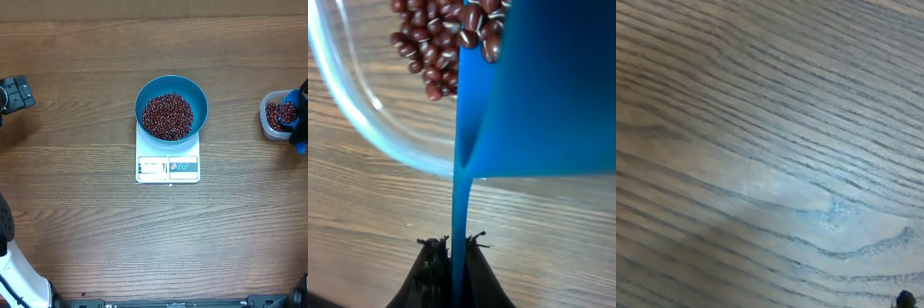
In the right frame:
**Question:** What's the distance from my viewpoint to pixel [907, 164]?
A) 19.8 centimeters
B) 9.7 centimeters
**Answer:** A)

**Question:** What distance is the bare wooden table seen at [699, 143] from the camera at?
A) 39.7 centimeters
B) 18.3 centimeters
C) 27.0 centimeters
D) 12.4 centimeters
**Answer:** B)

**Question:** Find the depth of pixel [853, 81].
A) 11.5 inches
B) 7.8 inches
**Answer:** B)

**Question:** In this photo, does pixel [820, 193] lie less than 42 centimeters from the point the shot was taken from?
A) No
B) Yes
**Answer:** B)

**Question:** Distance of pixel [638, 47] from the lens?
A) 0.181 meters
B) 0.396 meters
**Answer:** A)

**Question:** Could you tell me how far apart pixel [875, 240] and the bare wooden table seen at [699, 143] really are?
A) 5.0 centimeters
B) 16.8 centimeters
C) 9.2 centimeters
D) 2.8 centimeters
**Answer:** C)

